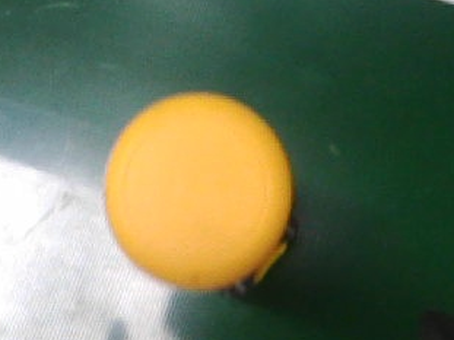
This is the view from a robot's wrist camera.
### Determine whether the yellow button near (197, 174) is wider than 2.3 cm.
Yep

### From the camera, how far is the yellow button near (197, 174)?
That's 129 mm.

